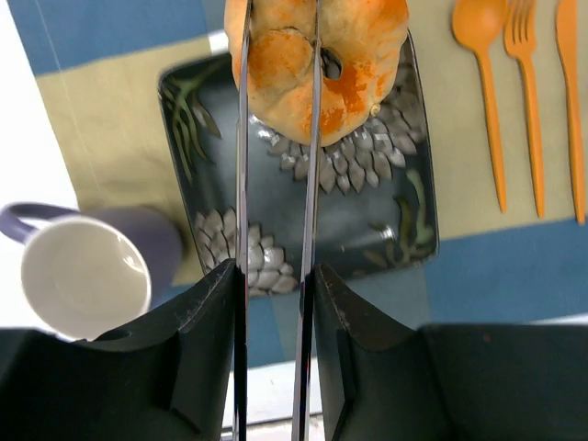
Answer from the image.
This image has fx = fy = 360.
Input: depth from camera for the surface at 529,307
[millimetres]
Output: Approx. 323 mm
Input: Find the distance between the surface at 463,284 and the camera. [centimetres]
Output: Approx. 31.9 cm
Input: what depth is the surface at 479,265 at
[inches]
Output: Approx. 12.4 in
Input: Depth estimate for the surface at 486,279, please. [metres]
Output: Approx. 0.318 m
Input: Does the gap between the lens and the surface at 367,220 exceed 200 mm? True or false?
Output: True
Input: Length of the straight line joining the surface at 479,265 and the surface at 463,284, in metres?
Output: Approx. 0.022 m
